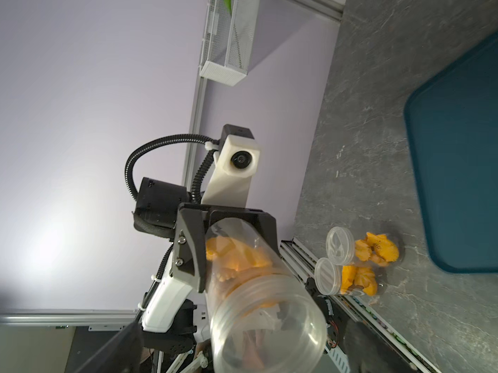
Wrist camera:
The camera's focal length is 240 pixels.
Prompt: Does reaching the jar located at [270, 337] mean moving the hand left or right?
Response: right

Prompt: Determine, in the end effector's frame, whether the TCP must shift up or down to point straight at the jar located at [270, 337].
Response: down

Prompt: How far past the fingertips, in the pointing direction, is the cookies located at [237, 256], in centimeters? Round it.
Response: 7 centimeters

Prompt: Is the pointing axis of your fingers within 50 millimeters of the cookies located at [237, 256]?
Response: yes

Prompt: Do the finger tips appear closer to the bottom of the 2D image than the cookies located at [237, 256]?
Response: yes

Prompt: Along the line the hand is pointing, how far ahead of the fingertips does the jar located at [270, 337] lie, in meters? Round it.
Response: 0.02 meters

